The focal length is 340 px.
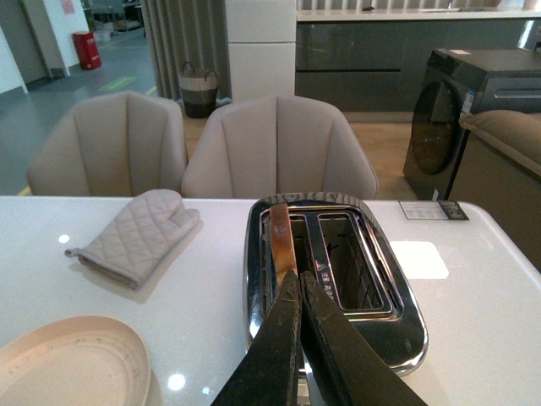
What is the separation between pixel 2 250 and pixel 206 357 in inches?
19.18

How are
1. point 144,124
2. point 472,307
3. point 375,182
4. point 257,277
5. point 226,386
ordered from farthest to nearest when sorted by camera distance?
point 144,124 → point 375,182 → point 472,307 → point 257,277 → point 226,386

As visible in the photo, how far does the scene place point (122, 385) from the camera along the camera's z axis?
41.9cm

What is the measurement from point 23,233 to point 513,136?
5.308ft

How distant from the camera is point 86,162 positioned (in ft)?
3.29

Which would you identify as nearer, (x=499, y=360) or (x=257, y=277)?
(x=257, y=277)

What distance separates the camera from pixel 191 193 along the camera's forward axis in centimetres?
84.6

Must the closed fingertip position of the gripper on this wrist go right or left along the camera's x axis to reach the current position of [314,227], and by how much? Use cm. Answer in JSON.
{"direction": "right", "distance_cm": 4.4}

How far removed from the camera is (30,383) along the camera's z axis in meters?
0.42

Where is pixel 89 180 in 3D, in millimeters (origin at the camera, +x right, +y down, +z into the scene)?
(-553, -81, 1021)

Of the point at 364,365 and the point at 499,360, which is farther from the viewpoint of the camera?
the point at 499,360

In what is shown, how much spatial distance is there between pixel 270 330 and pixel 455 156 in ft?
6.49

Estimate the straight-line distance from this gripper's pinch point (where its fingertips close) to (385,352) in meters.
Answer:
0.20

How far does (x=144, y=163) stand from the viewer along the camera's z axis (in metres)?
0.98

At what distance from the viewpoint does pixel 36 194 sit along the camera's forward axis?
0.93 m

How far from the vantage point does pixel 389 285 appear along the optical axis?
1.042 ft

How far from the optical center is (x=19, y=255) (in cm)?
63.8

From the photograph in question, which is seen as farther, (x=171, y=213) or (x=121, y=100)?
(x=121, y=100)

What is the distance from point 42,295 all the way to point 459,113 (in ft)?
6.17

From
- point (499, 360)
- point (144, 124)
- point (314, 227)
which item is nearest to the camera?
point (314, 227)

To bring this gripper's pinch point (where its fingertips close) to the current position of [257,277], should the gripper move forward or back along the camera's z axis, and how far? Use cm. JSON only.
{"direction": "forward", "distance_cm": 22.2}

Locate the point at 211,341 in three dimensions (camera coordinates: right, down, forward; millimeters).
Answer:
(-84, 193, 481)

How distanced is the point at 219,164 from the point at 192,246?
11.77 inches

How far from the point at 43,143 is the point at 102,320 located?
2.333ft

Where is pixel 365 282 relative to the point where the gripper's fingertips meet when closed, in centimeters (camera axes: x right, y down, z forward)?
(9.0, 5.5, 24.7)

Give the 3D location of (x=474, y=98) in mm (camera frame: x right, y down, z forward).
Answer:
(960, -510, 1569)

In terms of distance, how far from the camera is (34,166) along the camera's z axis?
92.8 centimetres
